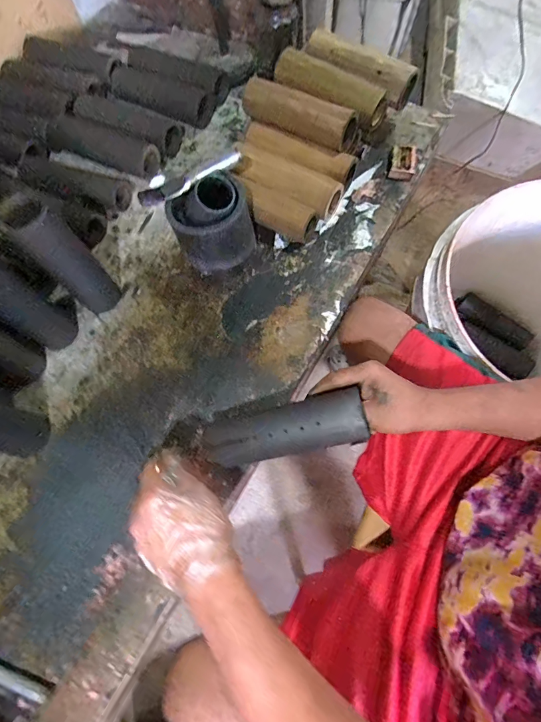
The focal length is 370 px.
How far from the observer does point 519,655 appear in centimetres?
25.6

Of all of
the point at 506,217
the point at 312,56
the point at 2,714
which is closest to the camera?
the point at 2,714

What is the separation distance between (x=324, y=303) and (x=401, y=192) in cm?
23.0

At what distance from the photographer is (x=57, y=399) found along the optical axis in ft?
1.628

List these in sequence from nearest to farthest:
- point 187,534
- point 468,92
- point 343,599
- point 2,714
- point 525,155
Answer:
point 187,534
point 2,714
point 343,599
point 468,92
point 525,155

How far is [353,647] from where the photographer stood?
0.437 metres

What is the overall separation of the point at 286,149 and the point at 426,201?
27.36 inches

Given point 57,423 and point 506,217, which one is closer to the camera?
point 57,423

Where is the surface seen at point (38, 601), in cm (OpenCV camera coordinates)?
(-25.2, 26.2, 40.8)

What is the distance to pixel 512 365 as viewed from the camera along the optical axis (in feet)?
3.049

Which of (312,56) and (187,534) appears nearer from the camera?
(187,534)

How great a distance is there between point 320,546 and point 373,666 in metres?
0.480

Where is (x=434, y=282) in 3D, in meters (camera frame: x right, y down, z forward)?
(0.264, -0.127, 0.604)

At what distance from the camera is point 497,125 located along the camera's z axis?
847mm

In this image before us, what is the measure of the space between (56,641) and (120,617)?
67 millimetres

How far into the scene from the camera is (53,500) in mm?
454

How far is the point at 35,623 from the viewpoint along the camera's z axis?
0.400 metres

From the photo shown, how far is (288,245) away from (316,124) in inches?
6.68

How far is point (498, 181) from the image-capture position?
102.0 cm

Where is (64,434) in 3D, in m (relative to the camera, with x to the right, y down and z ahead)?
(-0.264, 0.094, 0.481)

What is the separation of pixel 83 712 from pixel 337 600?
0.973 ft

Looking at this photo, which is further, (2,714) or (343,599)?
(343,599)

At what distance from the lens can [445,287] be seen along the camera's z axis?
57.3cm
